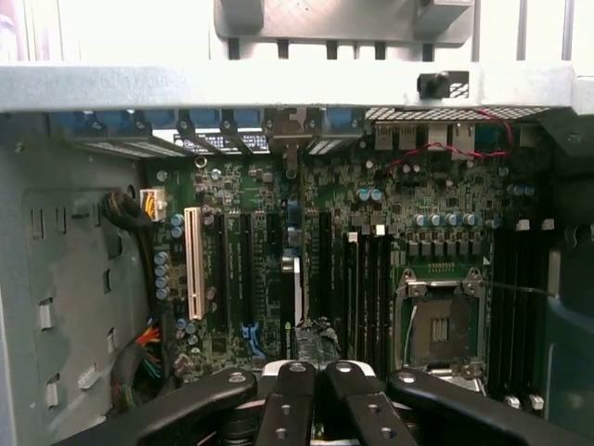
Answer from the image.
(1) Do you think point [304, 75] or point [85, 34] is closer to the camera?
Solution: Point [304, 75]
(2) I want the one farther from the camera, point [217, 76] or point [562, 293].
Solution: Point [562, 293]
(3) Which is nearer to the camera, would you say: point [96, 209] or point [63, 108]?
Solution: Point [63, 108]
(4) Could you tell me how far apart point [217, 76] and point [304, 75] really are? I need it in mm.
Solution: ~32 mm
(5) depth of point [386, 294]
I need it in mm.
Solution: ~297 mm
